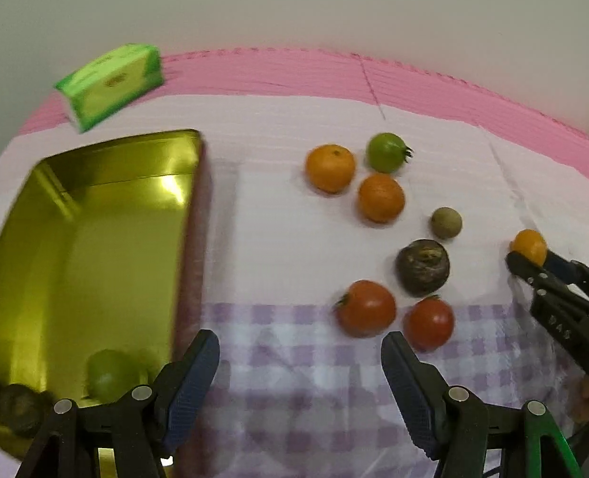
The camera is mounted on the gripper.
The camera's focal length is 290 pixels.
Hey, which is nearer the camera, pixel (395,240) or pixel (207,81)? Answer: Pixel (395,240) is nearer the lens.
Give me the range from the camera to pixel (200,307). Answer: About 17.0 cm from the camera.
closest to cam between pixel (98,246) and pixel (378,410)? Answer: It looks like pixel (378,410) is nearer.
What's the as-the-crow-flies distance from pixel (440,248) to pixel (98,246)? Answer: Straight line: 25.8 cm.
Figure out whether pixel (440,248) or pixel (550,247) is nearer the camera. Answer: Pixel (440,248), it seems.
